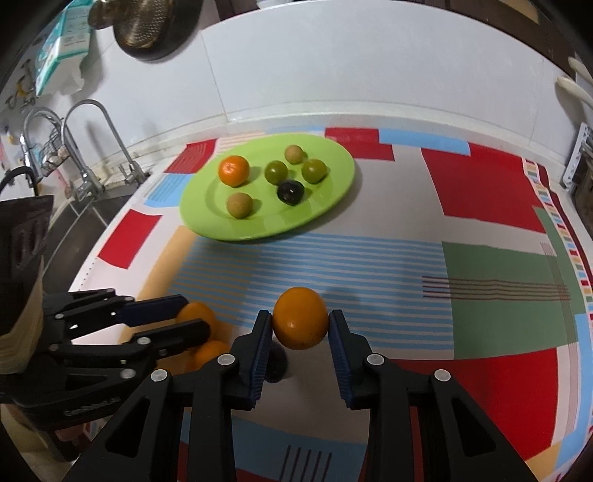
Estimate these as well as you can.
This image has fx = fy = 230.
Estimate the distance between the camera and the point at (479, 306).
About 14.0 centimeters.
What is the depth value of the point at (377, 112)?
About 29.3 centimeters.
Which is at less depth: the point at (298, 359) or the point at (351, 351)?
The point at (351, 351).
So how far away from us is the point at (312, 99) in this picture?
About 31.1 centimeters.
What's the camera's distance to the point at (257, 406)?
About 12.7 centimeters.
